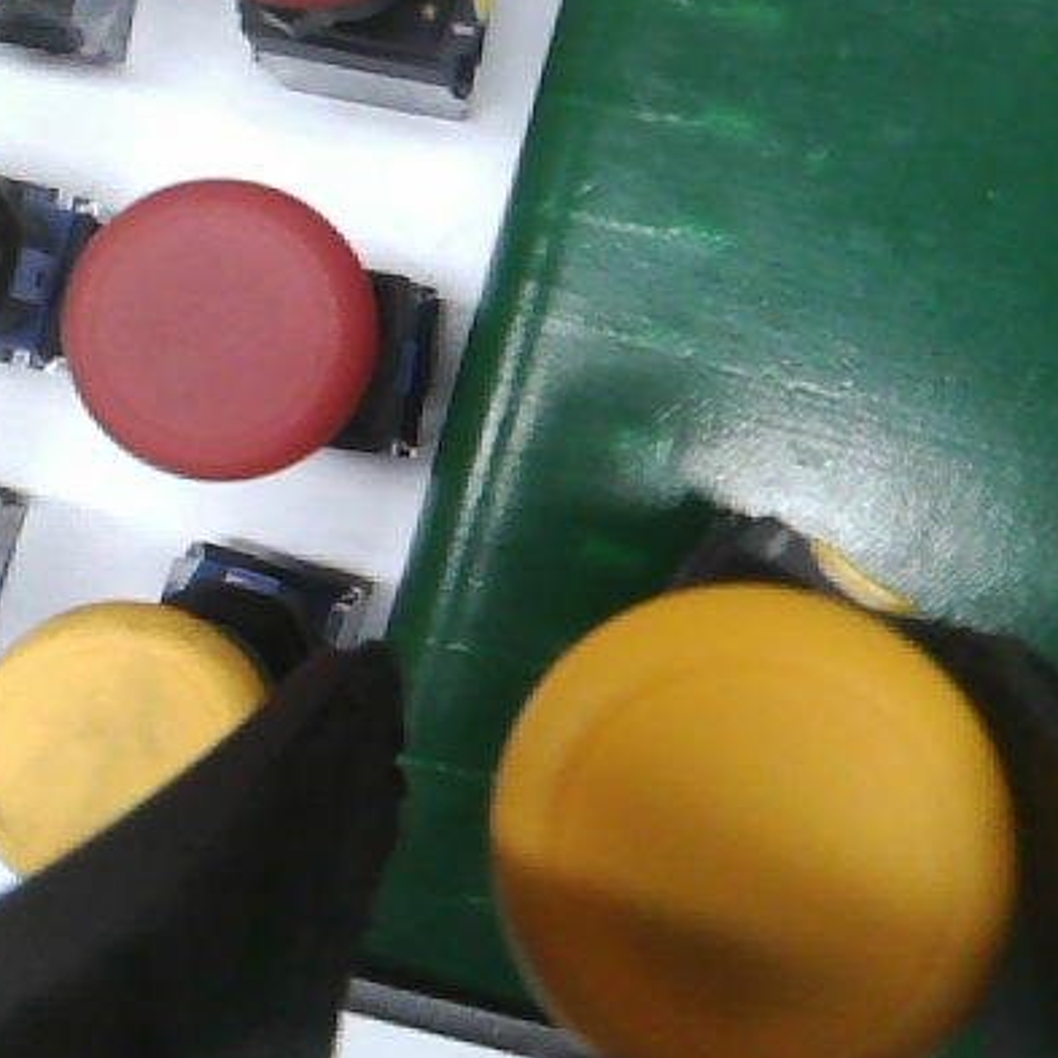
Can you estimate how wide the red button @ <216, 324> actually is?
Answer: ~3.8 cm.
